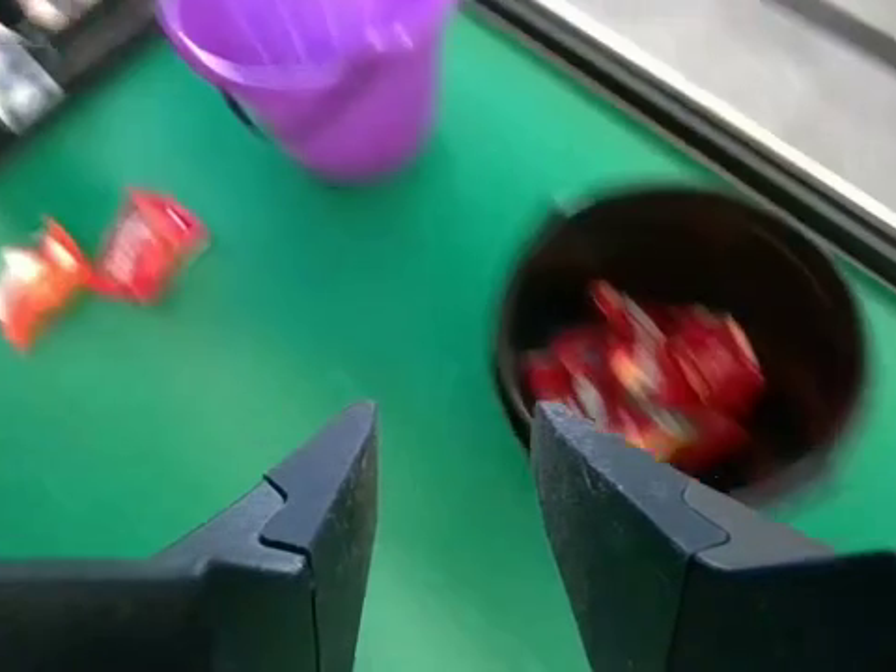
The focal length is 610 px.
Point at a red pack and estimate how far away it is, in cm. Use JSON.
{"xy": [157, 239], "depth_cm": 41.8}
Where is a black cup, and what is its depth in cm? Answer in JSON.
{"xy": [684, 245], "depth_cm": 30.1}
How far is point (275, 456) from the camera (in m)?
0.369
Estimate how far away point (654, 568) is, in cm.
6.6
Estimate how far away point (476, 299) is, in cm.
38.7
